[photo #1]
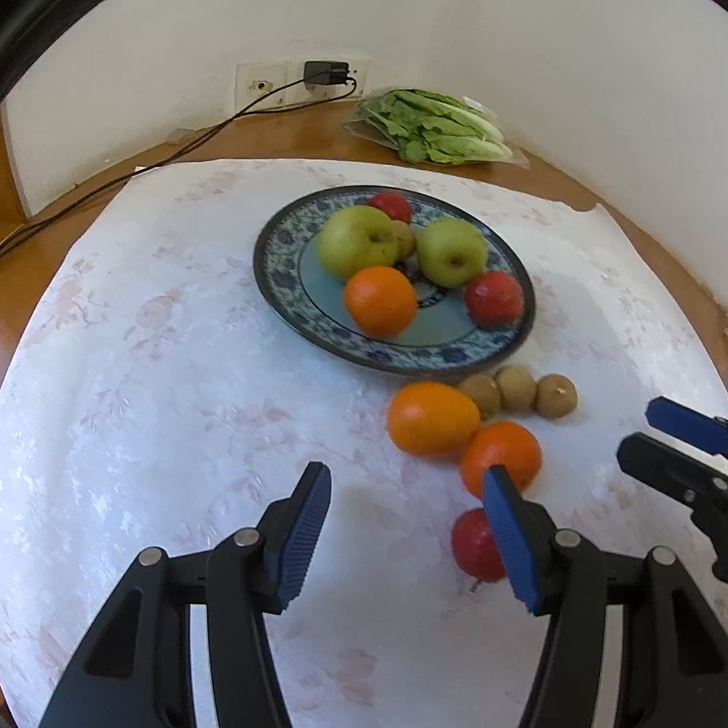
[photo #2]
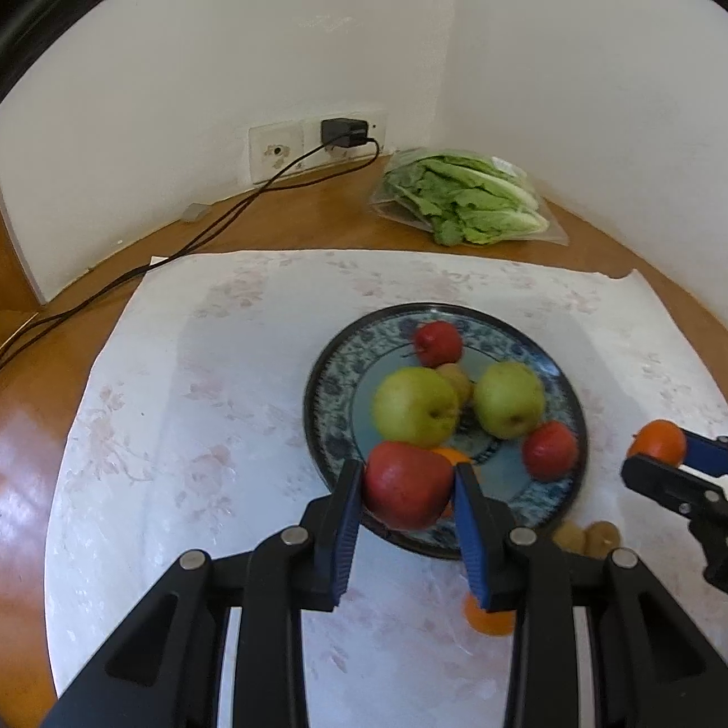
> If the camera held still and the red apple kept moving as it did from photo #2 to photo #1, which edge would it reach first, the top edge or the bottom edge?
the top edge
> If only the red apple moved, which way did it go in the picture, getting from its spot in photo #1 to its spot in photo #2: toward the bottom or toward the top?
toward the bottom
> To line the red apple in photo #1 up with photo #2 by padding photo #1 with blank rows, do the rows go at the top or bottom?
top
